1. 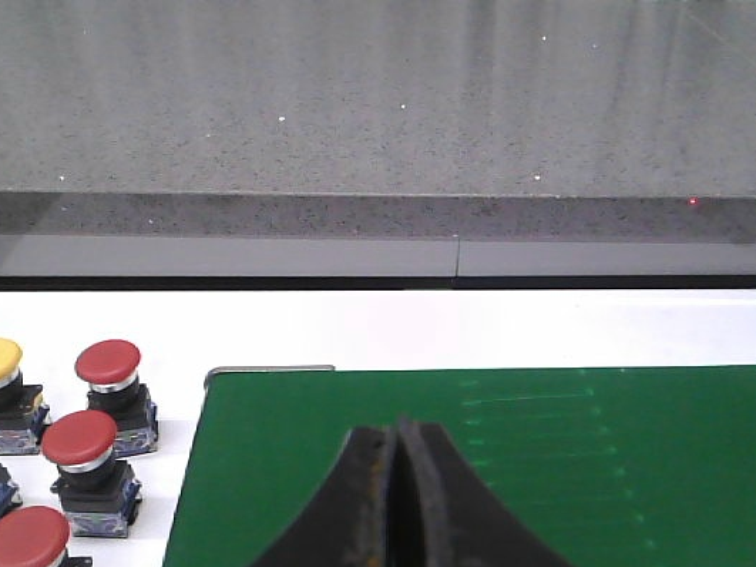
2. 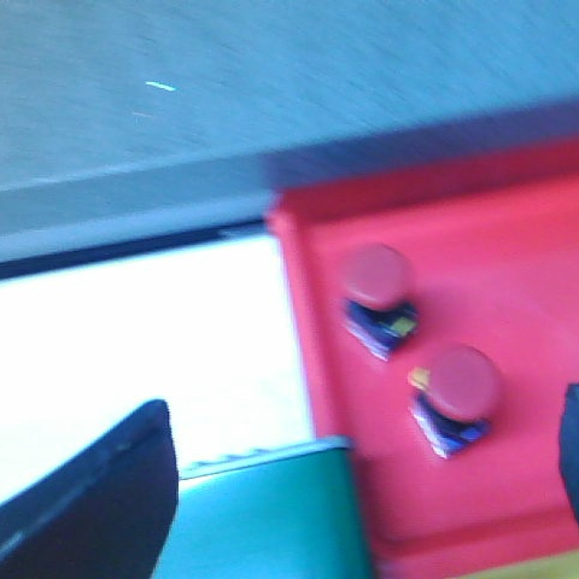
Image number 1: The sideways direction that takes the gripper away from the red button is right.
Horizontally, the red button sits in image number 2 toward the right.
